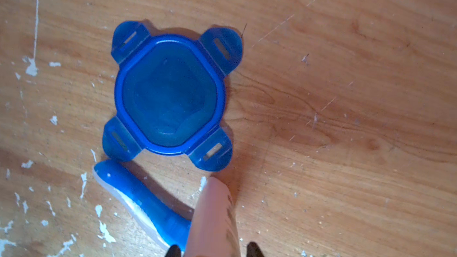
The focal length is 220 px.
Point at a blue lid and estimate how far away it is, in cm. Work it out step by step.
Pixel: (170, 87)
Edges: (115, 88), (224, 100)
Span in pixels = √((224 - 115)² + (100 - 88)²) = 110 px
True span ≈ 8.6 cm
Depth = focal length · true span / span in pixels = 220 · 8.6 / 110 = 17.2 cm
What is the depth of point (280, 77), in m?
0.167
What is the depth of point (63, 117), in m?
0.184
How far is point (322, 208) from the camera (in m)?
0.171
